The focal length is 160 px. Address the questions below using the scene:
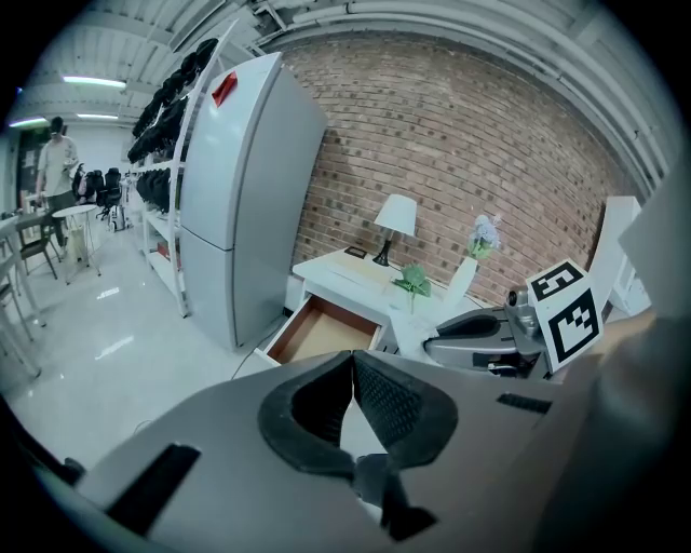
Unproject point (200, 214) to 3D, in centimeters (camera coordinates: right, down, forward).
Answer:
(-68.6, -27.8, 58.3)

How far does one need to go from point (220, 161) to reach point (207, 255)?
1.389 feet

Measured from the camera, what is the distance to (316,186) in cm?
101.3

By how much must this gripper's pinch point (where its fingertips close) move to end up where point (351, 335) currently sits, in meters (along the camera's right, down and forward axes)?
(0.008, 0.195, 0.524)

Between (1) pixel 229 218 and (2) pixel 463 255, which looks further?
(2) pixel 463 255

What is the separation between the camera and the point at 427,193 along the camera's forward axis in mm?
835

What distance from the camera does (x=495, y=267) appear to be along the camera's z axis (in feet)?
2.649

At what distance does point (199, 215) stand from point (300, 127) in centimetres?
66.0

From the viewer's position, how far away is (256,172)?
0.571 meters

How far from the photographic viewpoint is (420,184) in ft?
2.725

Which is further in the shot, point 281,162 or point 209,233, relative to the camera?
point 281,162

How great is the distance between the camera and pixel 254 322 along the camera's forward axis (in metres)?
0.961

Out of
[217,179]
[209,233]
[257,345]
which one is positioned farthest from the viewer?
[257,345]

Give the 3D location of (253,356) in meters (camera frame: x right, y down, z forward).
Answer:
(-0.589, 0.520, 0.873)

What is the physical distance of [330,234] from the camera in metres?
1.079

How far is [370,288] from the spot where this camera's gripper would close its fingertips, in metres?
0.420

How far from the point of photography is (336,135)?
0.878 metres

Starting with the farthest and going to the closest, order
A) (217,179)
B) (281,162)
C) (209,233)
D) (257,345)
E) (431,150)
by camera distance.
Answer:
(257,345), (431,150), (281,162), (209,233), (217,179)

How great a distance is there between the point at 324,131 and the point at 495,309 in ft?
3.943

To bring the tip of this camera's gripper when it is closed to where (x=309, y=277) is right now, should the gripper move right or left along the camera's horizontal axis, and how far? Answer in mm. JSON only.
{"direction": "left", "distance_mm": 126}

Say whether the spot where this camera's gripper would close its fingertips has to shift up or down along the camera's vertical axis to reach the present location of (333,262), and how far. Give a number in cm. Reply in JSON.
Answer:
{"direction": "up", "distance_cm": 9.1}

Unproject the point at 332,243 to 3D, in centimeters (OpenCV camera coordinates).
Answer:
(-10.5, -20.7, 109.4)

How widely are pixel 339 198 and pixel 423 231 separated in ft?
1.850

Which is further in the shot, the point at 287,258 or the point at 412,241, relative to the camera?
the point at 287,258

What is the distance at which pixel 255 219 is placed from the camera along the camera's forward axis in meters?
0.687

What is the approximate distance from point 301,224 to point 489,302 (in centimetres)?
140.1

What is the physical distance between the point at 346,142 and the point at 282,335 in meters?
1.131
